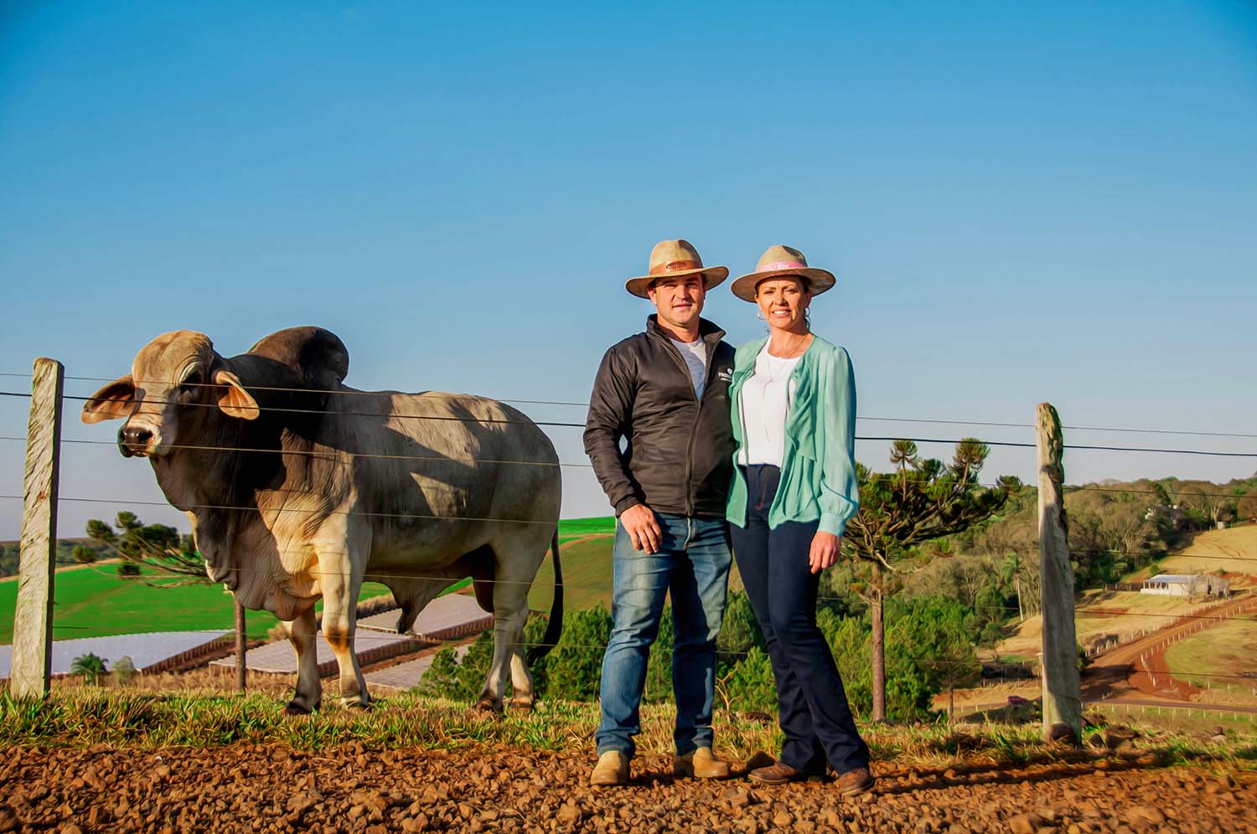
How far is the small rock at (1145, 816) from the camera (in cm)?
413.7
